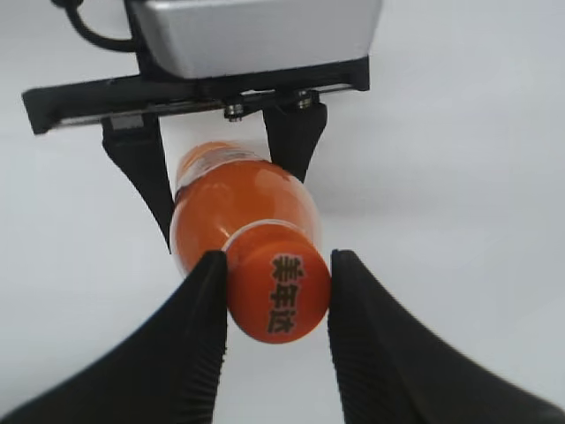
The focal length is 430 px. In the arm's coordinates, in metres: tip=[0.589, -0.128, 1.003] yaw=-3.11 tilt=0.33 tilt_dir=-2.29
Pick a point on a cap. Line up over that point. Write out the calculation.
Cap: at (279, 283)
Spot straight below the gripper: (280, 286)
Gap right in the picture ≈ -0.003 m
Gap up in the picture ≈ 0.004 m
Picture right, in the arm's axes = (cos(yaw), sin(yaw)) = (cos(-3.11), sin(-3.11)) = (-1.000, -0.032)
Picture up, in the arm's axes = (-sin(yaw), cos(yaw)) = (0.032, -1.000)
Move = gap right · picture right + gap up · picture up = -0.003 · (-1.000, -0.032) + 0.004 · (0.032, -1.000) = (0.003, -0.004) m
New position = tip + move = (0.589, -0.128) + (0.003, -0.004) = (0.592, -0.132) m
Length of the move = √(0.003² + (-0.004)²) = 0.005 m
Lined up before moving (within 0.02 m)? 0.005 < 0.02, so yes
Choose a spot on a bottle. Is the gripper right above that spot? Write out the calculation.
Bottle: at (240, 205)
Spot straight below the gripper: (280, 286)
Gap right in the picture ≈ -0.005 m
Gap up in the picture ≈ 0.016 m
Picture right, in the arm's axes = (cos(yaw), sin(yaw)) = (cos(-3.11), sin(-3.11)) = (-1.000, -0.032)
Picture up, in the arm's axes = (-sin(yaw), cos(yaw)) = (0.032, -1.000)
Move = gap right · picture right + gap up · picture up = -0.005 · (-1.000, -0.032) + 0.016 · (0.032, -1.000) = (0.006, -0.016) m
New position = tip + move = (0.589, -0.128) + (0.006, -0.016) = (0.595, -0.144) m
Length of the move = √(0.006² + (-0.016)²) = 0.017 m
Lined up (within 0.02 m)? 0.017 < 0.02, so yes
